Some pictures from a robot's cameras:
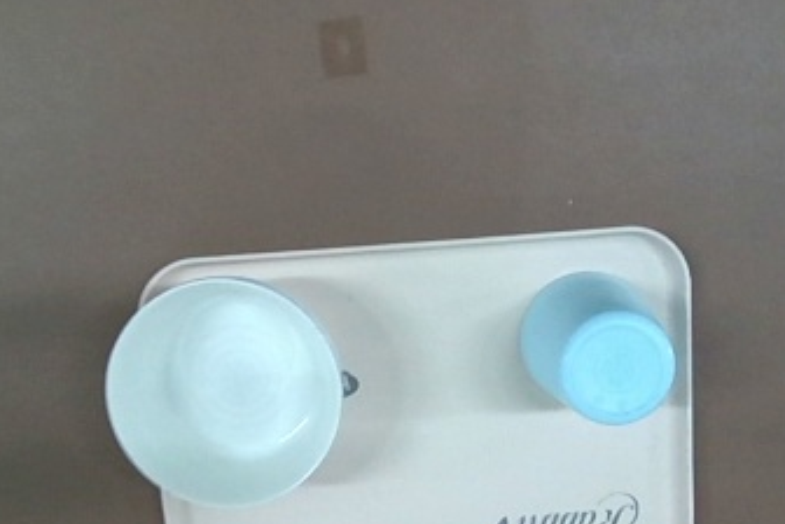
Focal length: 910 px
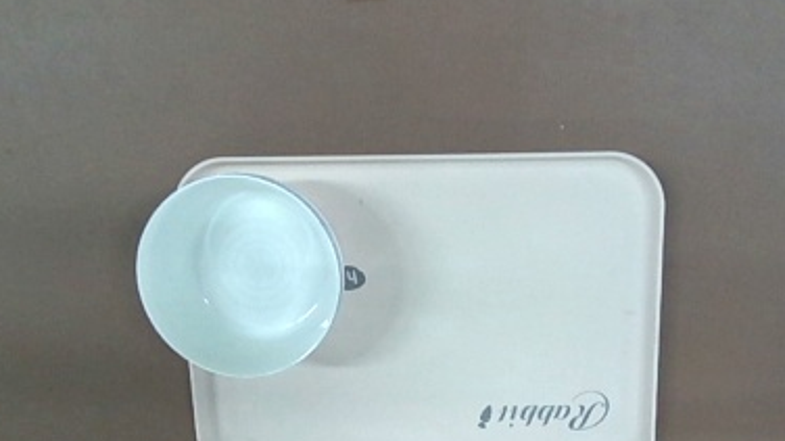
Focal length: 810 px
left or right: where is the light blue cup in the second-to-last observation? Right
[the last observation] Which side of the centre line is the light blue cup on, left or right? Left
